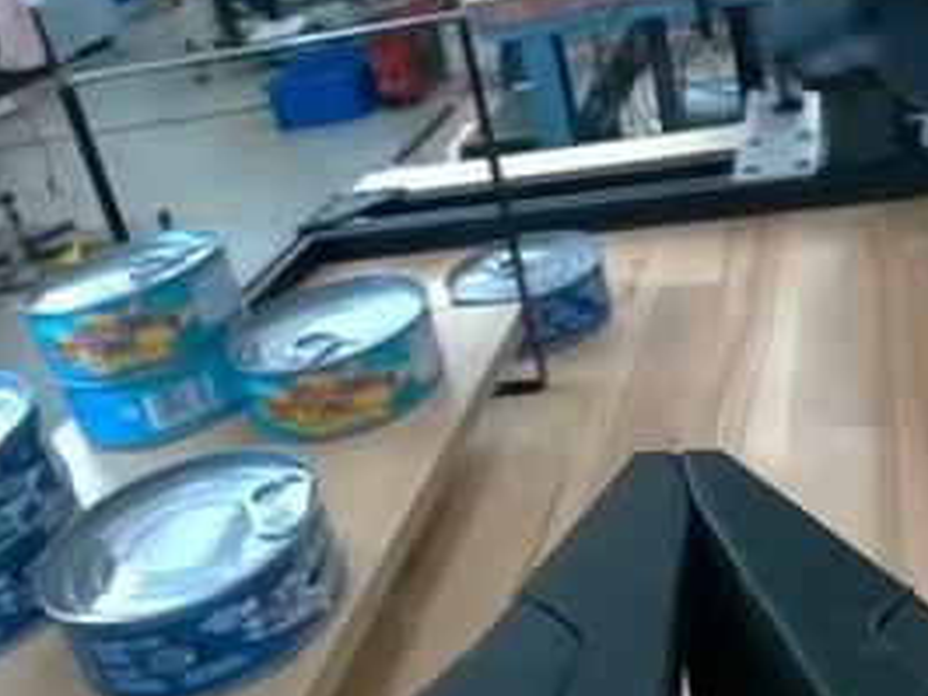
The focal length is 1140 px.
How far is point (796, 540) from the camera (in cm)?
8.3
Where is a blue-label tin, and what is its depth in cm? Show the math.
Position in the image: (194, 575)
Edges: (67, 637), (325, 520)
Span in the image = √((325 - 67)² + (637 - 520)²) = 283 px
Physical span ≈ 7.5 cm
Distance from the camera = focal length · physical span / span in the image = 1140 · 7.5 / 283 = 30.2 cm
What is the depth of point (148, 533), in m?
0.342
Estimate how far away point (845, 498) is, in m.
0.416
